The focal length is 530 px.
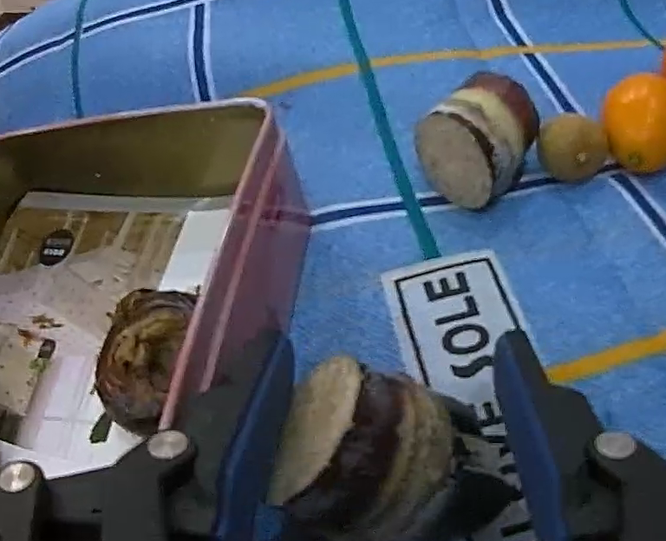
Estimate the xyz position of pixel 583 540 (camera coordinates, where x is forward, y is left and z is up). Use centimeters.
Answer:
(6.2, -3.4, -4.0)

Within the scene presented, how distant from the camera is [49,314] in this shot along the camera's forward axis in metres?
0.185

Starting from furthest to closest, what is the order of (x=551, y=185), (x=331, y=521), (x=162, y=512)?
(x=551, y=185) > (x=331, y=521) > (x=162, y=512)

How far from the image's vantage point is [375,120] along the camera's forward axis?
213 mm

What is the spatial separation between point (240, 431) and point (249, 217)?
0.066m

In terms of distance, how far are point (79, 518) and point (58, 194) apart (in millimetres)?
185

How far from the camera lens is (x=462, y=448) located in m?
0.112

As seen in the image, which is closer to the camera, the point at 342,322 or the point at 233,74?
the point at 342,322

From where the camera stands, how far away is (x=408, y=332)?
0.153m

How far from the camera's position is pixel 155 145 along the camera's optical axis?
0.186 metres

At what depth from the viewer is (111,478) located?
7.3 cm

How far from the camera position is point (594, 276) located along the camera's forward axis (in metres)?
0.150

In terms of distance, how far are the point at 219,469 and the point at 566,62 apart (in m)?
0.224

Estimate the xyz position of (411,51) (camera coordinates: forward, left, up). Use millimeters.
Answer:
(228, -35, 101)

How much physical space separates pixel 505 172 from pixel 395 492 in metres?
0.112

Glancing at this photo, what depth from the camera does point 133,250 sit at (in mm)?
196

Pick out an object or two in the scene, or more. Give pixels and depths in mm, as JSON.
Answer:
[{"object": "cut root chunk", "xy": [365, 454], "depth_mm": 95}, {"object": "pink tin", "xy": [269, 172], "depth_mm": 152}]

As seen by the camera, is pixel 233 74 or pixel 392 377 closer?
pixel 392 377
